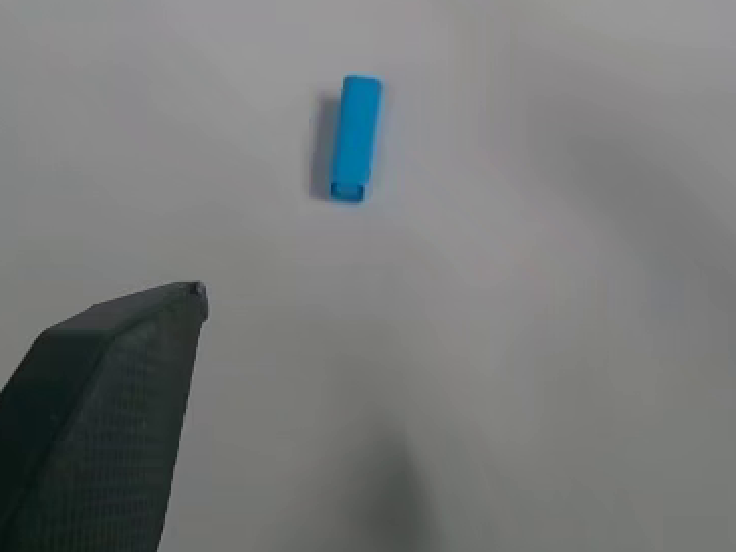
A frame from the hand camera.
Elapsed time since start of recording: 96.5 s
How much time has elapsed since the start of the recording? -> 96.5 seconds
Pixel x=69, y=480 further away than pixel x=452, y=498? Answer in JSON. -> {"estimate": false}
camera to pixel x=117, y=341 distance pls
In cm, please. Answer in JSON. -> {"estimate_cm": 7.5}
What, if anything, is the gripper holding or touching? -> Nothing visible.
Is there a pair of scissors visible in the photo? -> No, there are no scissors visible in the photo.
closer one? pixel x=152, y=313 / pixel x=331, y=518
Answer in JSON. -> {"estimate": "pixel x=152, y=313"}
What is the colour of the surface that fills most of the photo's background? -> The surface is a pale grey.
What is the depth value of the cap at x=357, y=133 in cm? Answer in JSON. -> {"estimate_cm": 19.0}
